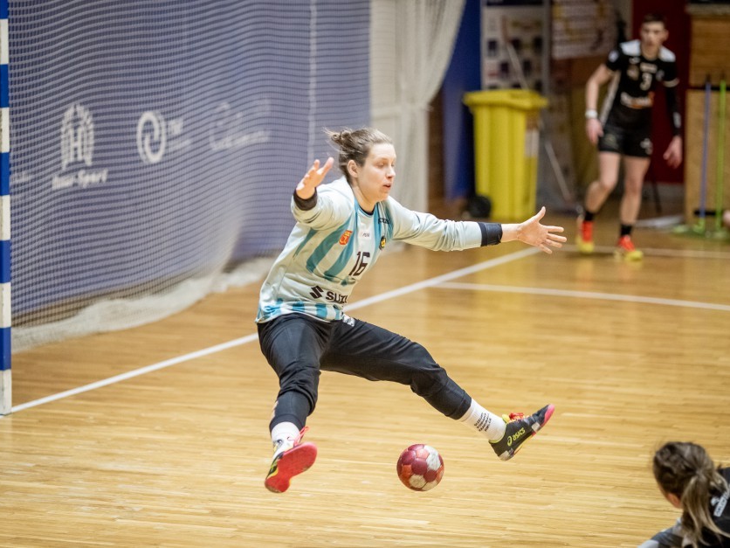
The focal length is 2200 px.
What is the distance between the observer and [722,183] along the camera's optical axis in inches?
960

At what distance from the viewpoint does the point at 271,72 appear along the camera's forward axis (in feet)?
63.8

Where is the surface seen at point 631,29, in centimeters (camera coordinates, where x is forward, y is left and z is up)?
(2910, -353, 324)

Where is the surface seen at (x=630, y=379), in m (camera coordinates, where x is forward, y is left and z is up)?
(12.94, -1.57, -0.62)

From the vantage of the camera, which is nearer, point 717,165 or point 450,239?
point 450,239

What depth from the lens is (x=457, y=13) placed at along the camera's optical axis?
74.2 ft

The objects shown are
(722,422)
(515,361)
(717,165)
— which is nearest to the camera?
(722,422)

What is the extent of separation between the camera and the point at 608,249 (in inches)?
863

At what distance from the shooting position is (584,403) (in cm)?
1202

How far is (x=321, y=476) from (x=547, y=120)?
18340 mm

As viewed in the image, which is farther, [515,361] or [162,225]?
[162,225]

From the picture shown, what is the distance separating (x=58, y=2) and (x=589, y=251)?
25.5ft

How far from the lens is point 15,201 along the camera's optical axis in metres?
14.5

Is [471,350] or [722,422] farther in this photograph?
[471,350]

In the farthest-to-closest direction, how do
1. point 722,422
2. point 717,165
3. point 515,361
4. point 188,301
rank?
point 717,165 > point 188,301 > point 515,361 > point 722,422

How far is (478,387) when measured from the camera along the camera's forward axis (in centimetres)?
1255

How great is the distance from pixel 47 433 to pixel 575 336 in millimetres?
5219

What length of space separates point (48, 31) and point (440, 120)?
11843mm

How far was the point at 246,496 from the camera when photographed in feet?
30.1

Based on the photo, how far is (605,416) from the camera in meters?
11.5

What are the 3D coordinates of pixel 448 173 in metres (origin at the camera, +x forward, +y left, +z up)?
(26.60, -1.01, 1.22)

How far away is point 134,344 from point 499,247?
8.38m

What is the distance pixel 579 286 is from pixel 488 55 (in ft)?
27.9
